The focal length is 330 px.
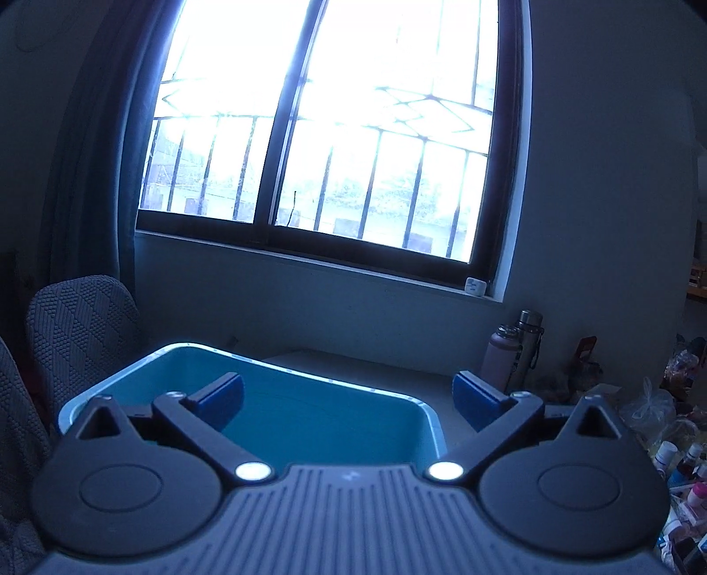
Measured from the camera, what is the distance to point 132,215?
835 millimetres

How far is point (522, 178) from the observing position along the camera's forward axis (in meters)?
0.796

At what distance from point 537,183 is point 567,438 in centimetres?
90.8

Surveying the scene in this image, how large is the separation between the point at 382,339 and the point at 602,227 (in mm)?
730

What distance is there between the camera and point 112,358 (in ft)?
2.229

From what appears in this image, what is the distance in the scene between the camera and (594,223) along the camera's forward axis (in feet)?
2.445

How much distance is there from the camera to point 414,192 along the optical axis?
3.178ft

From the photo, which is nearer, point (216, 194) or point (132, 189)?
point (132, 189)

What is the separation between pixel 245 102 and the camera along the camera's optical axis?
0.925m

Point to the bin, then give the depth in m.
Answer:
[309, 398], 0.347 m

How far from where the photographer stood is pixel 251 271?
882 millimetres

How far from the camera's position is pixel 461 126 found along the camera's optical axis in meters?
0.914

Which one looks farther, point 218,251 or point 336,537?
point 218,251

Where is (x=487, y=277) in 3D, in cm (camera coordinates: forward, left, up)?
(93.8, -40.5, 6.2)

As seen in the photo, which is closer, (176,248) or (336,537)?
(336,537)

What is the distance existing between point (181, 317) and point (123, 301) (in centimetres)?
20.7

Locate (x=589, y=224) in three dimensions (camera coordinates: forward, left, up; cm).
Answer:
(74.9, -67.4, 20.9)

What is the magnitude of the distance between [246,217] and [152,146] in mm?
512
